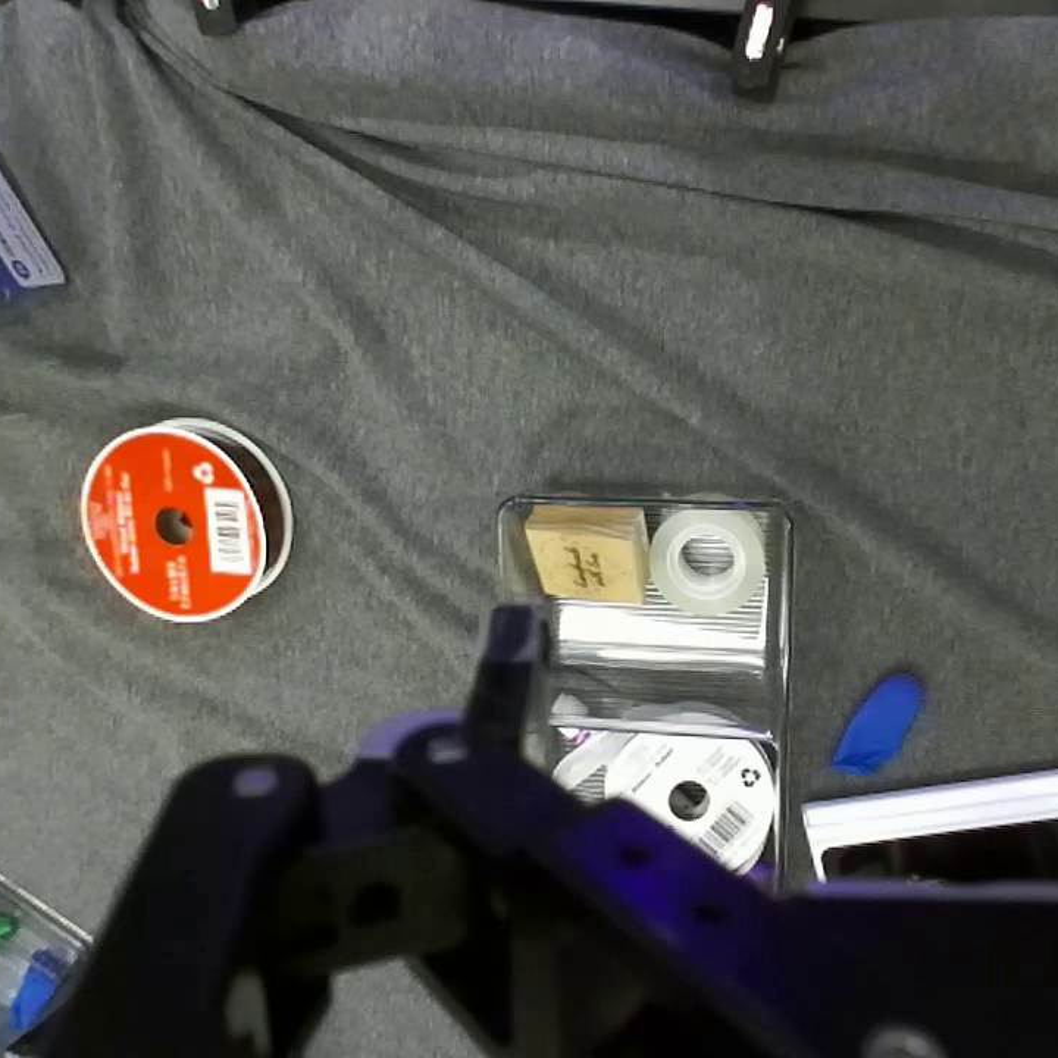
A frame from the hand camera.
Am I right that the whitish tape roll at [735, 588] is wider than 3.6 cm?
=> Yes
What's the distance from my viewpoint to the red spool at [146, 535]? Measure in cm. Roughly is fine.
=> 54 cm
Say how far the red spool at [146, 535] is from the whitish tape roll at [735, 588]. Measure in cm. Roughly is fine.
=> 29 cm
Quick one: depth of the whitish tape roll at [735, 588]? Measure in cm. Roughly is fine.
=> 51 cm
